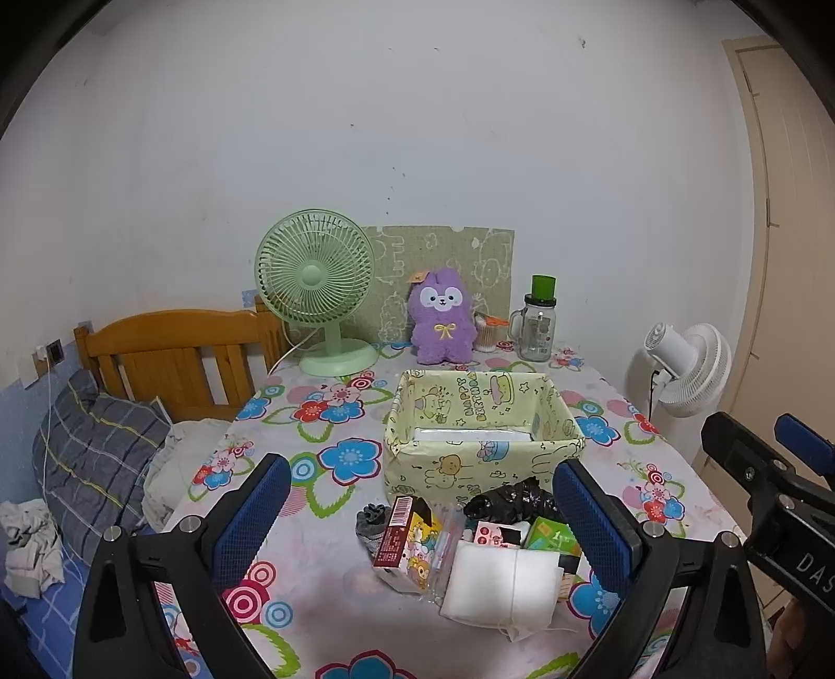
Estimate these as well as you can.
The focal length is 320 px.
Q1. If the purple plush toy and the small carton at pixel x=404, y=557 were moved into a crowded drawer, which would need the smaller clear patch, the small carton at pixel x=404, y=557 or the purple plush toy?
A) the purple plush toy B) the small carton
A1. B

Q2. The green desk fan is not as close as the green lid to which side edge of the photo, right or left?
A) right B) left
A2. A

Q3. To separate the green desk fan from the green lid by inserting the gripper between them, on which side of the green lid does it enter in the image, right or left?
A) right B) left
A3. B

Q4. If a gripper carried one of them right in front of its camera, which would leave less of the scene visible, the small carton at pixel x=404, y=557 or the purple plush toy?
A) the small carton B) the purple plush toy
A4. B

